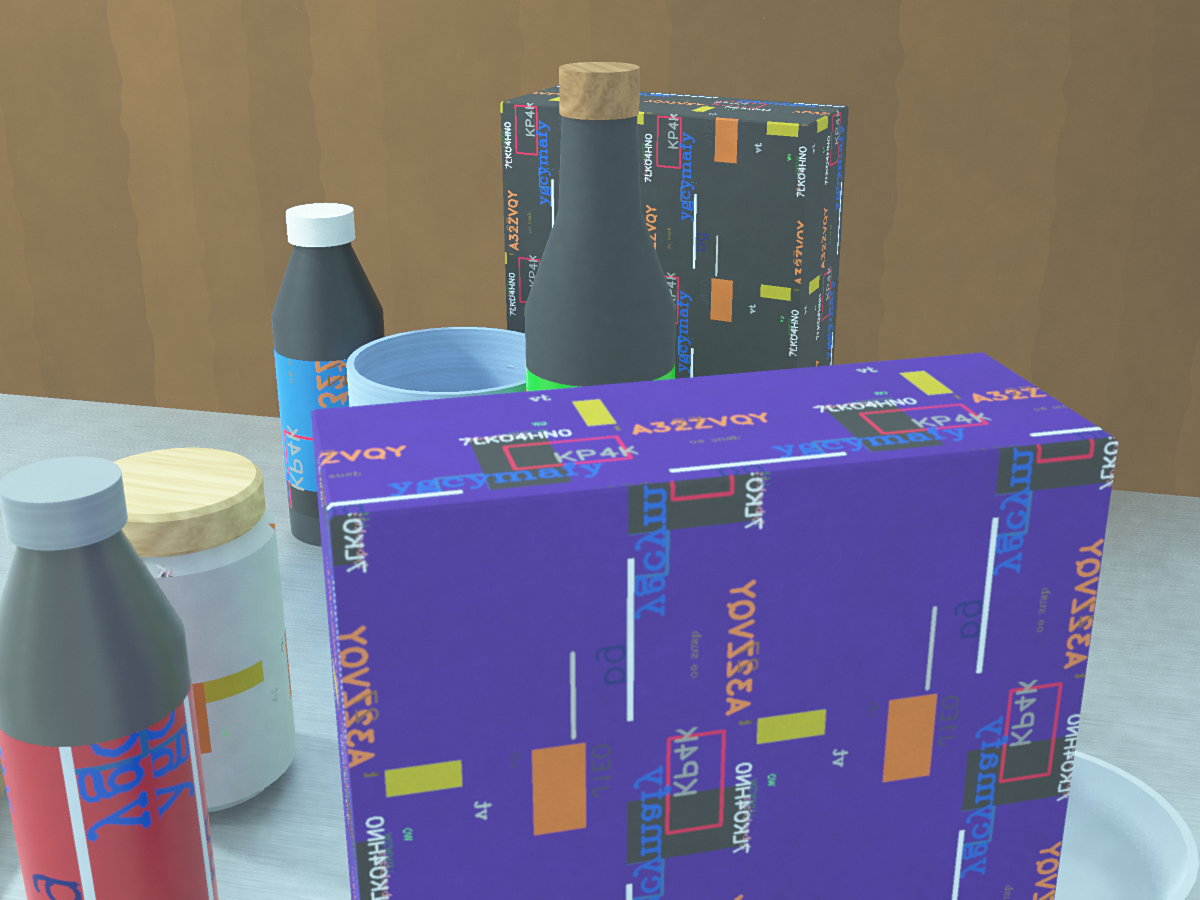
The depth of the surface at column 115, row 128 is 1084mm.
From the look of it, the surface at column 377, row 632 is 278mm from the camera.
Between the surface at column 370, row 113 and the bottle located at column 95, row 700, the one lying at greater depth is the surface at column 370, row 113.
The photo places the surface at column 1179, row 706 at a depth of 565mm.
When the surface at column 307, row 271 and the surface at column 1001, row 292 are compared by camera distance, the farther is the surface at column 1001, row 292.
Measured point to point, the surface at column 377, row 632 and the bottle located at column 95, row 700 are 131mm apart.
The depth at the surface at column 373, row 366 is 657mm.
